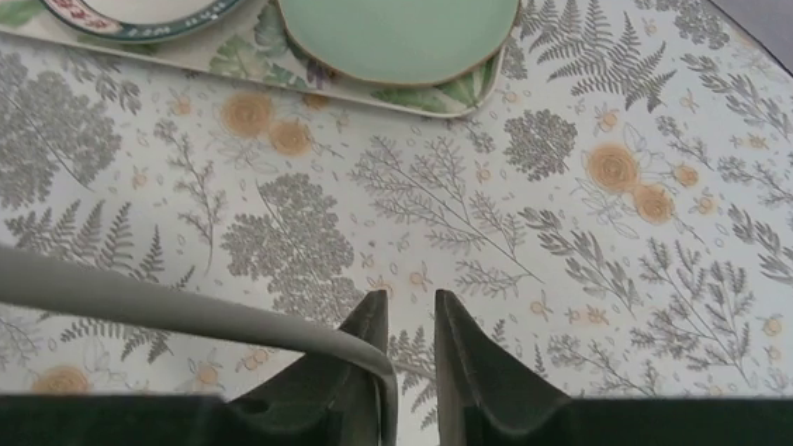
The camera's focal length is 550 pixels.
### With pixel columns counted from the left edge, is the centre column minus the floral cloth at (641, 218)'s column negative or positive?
Negative

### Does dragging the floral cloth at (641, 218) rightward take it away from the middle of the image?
Yes

